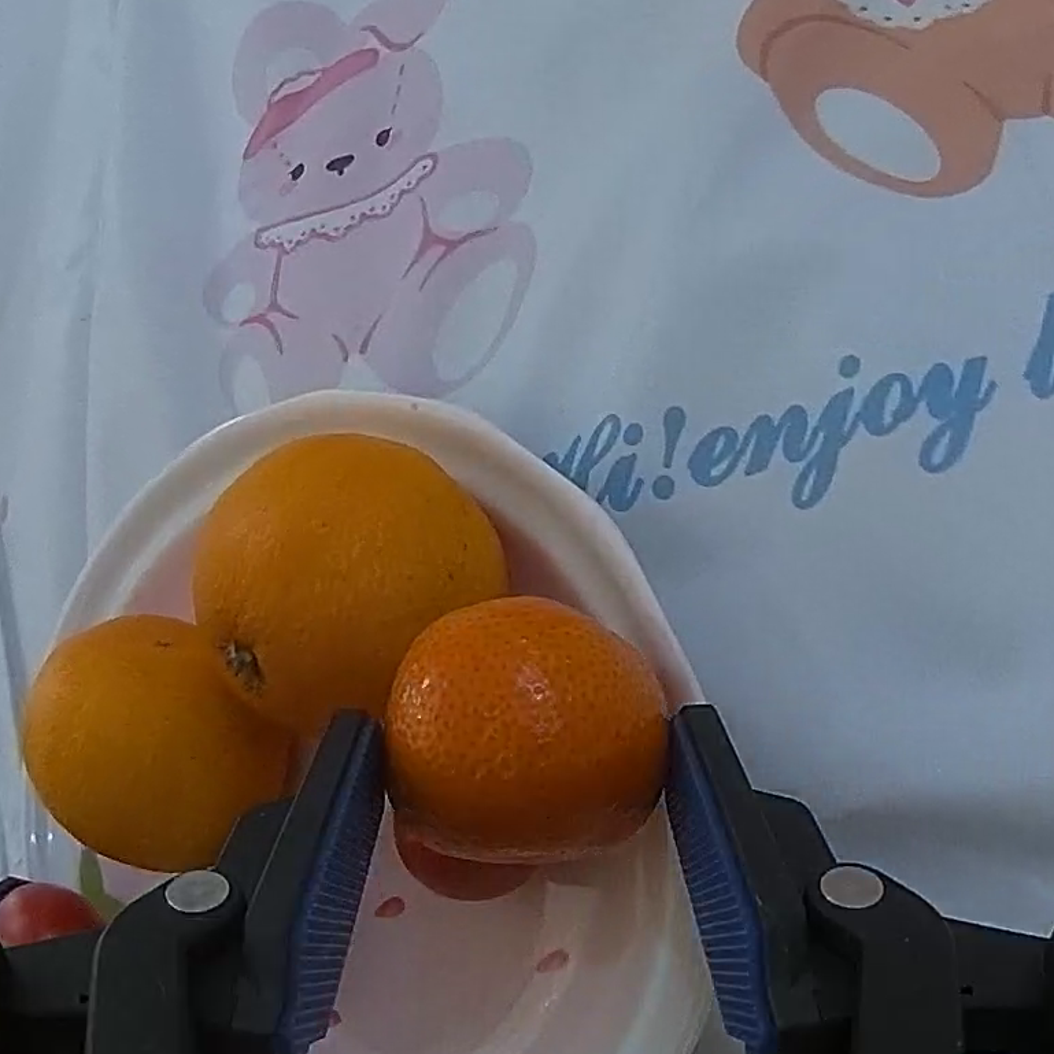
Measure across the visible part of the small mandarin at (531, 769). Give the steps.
Actual span ~ 4.1 cm
Edges: (476, 604), (563, 863)
Span in the image = sqrt((563 - 476)**2 + (863 - 604)**2) = 273 px
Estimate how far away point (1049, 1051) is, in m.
0.055
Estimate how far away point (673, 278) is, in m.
0.164
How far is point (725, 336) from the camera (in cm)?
15.7
